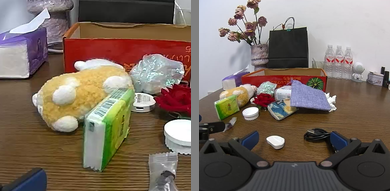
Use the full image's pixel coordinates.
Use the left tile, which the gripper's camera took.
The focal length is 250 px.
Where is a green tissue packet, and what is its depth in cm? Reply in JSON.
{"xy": [108, 130], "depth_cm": 18.2}
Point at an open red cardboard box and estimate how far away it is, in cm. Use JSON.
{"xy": [162, 50], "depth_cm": 35.9}
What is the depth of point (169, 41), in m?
0.353
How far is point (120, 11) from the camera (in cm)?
62.3
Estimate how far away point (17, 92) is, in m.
0.343
